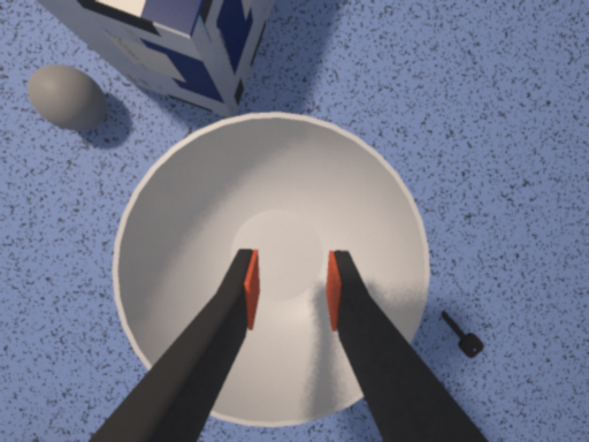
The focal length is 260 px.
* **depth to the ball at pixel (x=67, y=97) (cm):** 16.9
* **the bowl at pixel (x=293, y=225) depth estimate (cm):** 21.3
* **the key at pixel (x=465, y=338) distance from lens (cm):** 22.4
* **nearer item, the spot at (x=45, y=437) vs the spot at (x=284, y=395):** spot at (x=284, y=395)
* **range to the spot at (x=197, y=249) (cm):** 19.9
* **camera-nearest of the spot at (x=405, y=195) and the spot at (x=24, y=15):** spot at (x=405, y=195)
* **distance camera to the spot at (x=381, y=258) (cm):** 18.9
